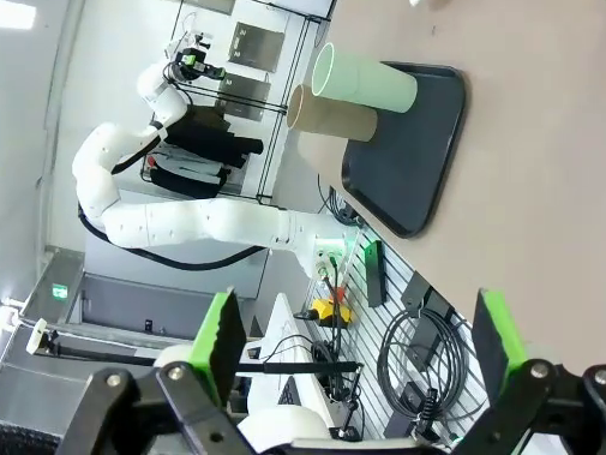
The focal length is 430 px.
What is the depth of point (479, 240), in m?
0.498
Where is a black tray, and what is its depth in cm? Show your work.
Location: (393, 173)
Endpoints: (378, 218), (427, 65)
Span in pixels = √((427 - 378)² + (218 - 65)²) = 161 px
Physical span ≈ 26.5 cm
Depth = focal length × physical span / span in pixels = 430 × 26.5 / 161 = 70.8 cm
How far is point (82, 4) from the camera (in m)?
3.691
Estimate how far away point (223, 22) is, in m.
4.203
